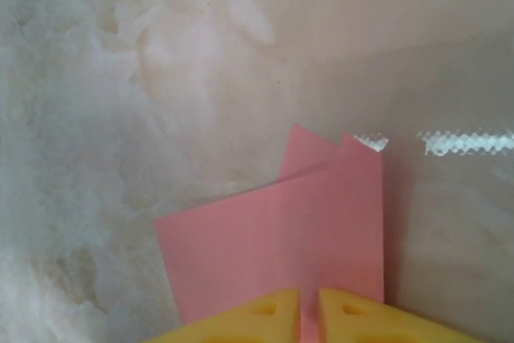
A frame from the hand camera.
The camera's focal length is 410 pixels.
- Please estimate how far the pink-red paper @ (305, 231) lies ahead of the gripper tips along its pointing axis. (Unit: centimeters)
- 0.8 centimeters
